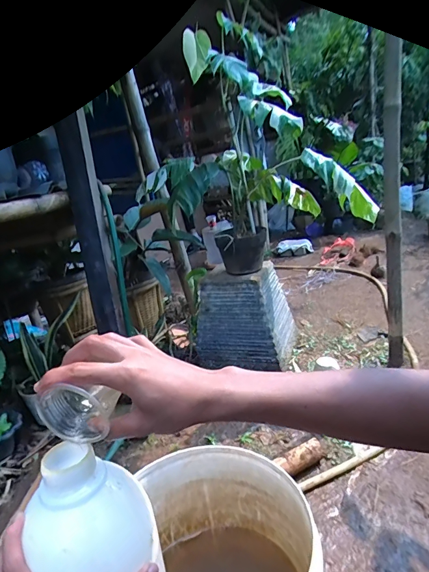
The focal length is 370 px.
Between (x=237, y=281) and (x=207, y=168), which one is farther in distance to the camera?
(x=237, y=281)

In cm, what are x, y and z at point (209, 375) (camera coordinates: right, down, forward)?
(-0.5, 8.4, 34.5)

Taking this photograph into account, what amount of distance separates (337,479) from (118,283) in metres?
0.912

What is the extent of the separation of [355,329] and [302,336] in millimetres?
281

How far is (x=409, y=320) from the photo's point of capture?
1887mm

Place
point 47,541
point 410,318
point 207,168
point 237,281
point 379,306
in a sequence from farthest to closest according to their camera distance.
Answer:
point 379,306 → point 410,318 → point 237,281 → point 207,168 → point 47,541

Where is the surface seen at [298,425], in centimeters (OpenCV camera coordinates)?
(7.6, 12.7, 33.6)

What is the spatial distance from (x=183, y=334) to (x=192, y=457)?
4.030 ft

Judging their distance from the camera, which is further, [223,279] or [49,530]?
[223,279]

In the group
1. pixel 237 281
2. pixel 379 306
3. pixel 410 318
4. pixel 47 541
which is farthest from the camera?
pixel 379 306

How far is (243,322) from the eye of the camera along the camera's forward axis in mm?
1553

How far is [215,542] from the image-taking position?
0.703m

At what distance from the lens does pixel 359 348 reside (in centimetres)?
167.6

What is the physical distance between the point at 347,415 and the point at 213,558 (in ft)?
1.805

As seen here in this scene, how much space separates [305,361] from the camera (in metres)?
1.644

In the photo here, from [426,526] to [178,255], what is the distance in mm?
1429

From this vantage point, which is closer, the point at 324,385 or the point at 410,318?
the point at 324,385

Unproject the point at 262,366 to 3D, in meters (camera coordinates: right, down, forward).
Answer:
(0.203, 0.337, 1.549)

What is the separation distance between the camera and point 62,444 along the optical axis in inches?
13.33

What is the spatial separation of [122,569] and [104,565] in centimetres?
1.7

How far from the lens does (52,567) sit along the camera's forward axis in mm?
313

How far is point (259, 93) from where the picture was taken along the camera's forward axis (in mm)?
1351

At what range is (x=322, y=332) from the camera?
1.895m
